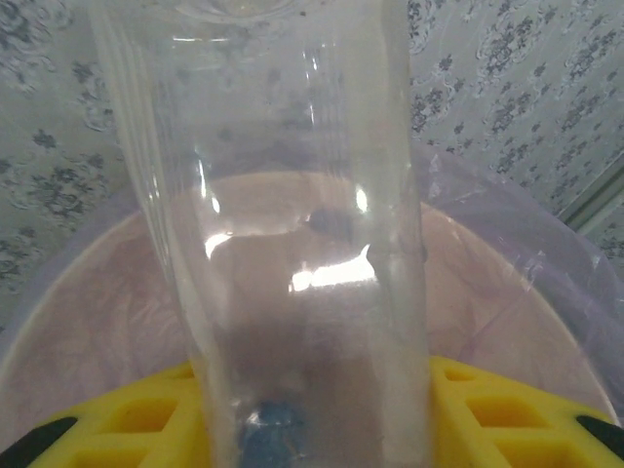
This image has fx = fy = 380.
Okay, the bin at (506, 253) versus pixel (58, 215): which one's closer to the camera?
the bin at (506, 253)
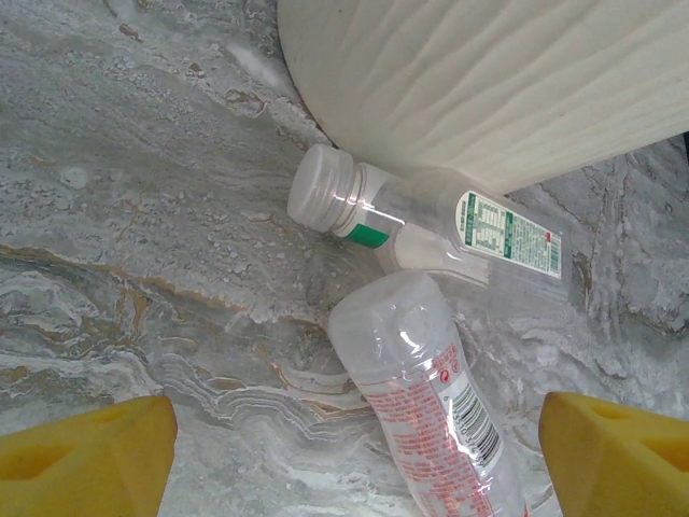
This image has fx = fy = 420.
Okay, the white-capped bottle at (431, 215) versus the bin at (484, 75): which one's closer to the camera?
the bin
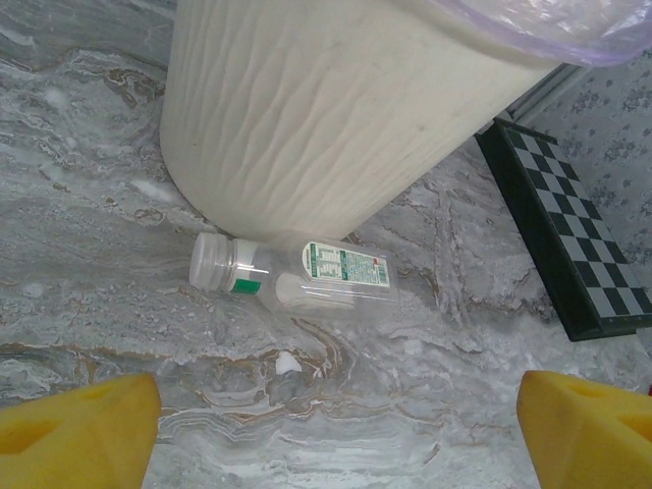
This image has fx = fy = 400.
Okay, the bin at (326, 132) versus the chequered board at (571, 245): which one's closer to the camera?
the bin
